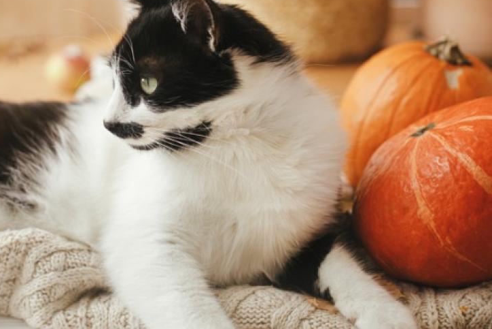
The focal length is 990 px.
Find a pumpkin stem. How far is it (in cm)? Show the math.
Pixel: (448, 52)
Edge pixels: (429, 43), (471, 63)
Size in the image = √((471 − 429)² + (63 − 43)²) = 47 px
Real size ≈ 4.1 cm
Depth = focal length × real size ÷ size in the image = 990 × 4.1 ÷ 47 = 86.4 cm
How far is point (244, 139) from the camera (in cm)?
71.8
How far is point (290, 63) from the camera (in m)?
0.73
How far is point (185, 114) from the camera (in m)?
0.69
